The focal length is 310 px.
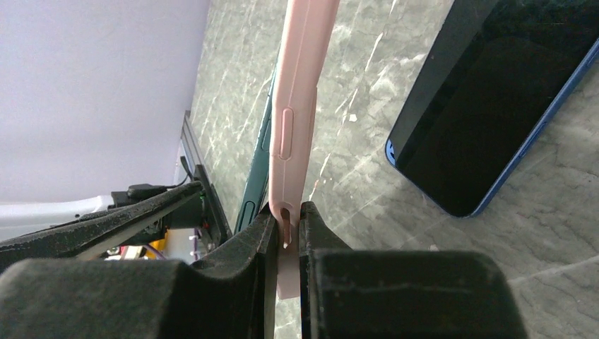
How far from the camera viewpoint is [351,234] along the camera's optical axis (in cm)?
23.2

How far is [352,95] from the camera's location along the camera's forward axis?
237mm

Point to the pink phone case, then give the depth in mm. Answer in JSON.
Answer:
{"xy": [297, 106], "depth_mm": 96}

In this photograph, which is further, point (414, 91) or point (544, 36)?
point (414, 91)

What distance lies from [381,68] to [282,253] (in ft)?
0.495

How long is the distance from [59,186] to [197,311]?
83.8 cm

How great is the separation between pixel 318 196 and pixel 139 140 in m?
0.602

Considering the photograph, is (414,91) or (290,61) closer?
(290,61)

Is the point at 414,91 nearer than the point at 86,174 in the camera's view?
Yes

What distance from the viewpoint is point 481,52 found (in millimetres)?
148

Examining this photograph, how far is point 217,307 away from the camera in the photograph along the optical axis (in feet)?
0.166

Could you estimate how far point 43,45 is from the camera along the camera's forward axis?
1.771 feet

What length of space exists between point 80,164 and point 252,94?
52.5 centimetres

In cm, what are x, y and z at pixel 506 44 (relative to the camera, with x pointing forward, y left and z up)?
(13.9, -9.2, 5.7)

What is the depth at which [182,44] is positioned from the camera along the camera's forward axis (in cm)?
63.3

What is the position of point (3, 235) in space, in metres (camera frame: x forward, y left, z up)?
(0.362, 0.359, -0.080)

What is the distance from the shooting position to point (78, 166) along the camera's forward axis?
68.0 cm

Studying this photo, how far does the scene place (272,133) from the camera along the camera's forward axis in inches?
4.00
